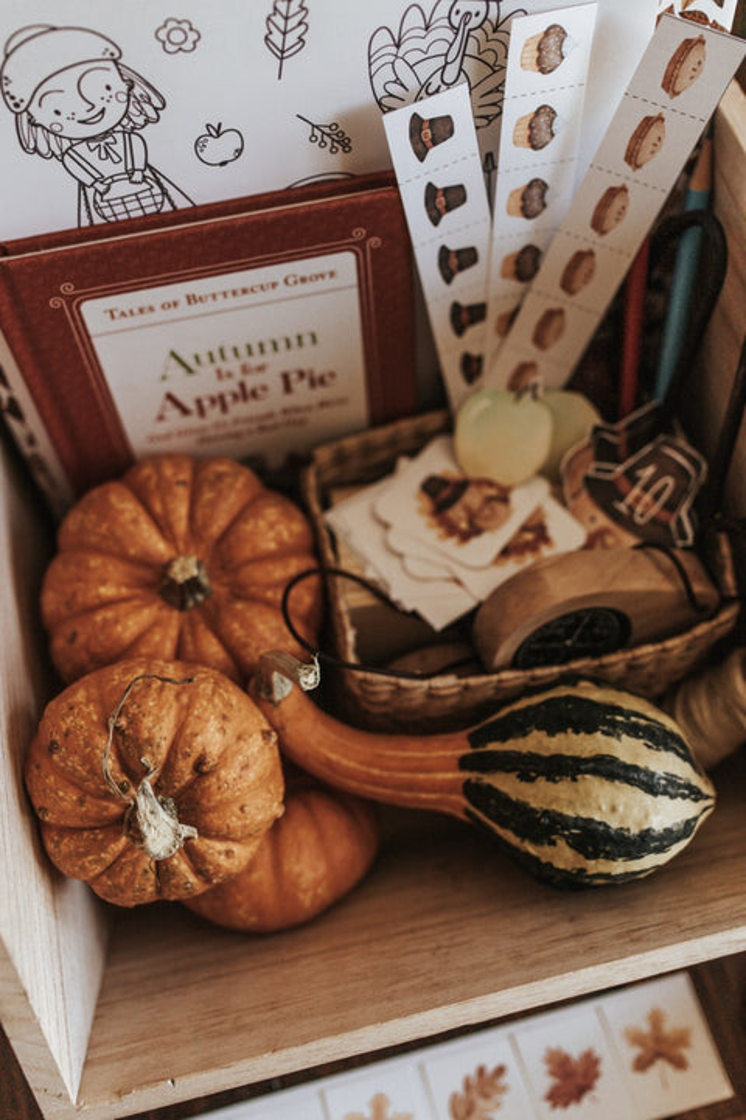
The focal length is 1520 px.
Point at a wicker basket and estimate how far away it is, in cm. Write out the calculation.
Pixel: (476, 686)
Edges: (320, 556), (662, 693)
Size in the image = √((662 − 320)² + (693 − 556)²) = 368 px
True size ≈ 14.5 cm
Depth = focal length × true size / size in the image = 1520 × 14.5 / 368 = 59.9 cm
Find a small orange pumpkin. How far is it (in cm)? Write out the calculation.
Pixel: (177, 570)
Edges: (41, 598), (311, 545)
Size in the image = √((311 − 41)² + (598 − 545)²) = 275 px
True size ≈ 10.8 cm
Depth = focal length × true size / size in the image = 1520 × 10.8 / 275 = 59.7 cm
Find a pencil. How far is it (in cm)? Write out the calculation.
Pixel: (684, 274)
Edges: (659, 399), (709, 137)
Size in the image = √((709 − 659)² + (399 − 137)²) = 267 px
True size ≈ 10.3 cm
Depth = focal length × true size / size in the image = 1520 × 10.3 / 267 = 58.6 cm
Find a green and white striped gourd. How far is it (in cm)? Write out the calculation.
Pixel: (519, 772)
Edges: (271, 722), (709, 809)
Size in the image = √((709 − 271)² + (809 − 722)²) = 447 px
True size ≈ 16.1 cm
Depth = focal length × true size / size in the image = 1520 × 16.1 / 447 = 54.7 cm
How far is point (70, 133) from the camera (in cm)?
52.2
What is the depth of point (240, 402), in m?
0.628
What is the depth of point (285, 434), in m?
0.652
